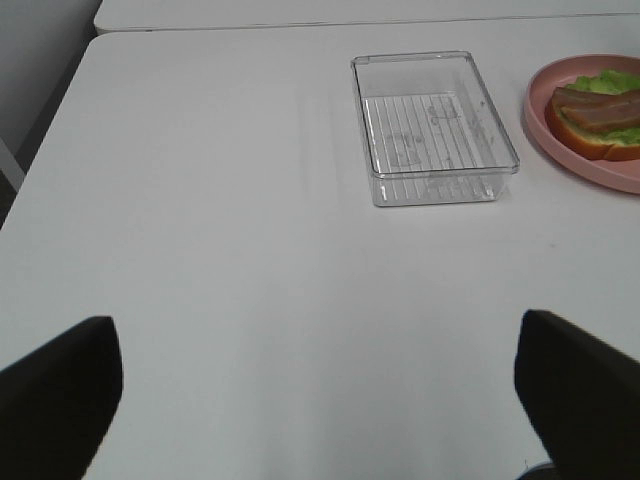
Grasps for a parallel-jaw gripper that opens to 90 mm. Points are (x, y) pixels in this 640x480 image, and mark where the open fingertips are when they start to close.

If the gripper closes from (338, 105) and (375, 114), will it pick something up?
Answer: Yes

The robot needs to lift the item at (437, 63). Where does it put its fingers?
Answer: [[452, 118], [502, 112]]

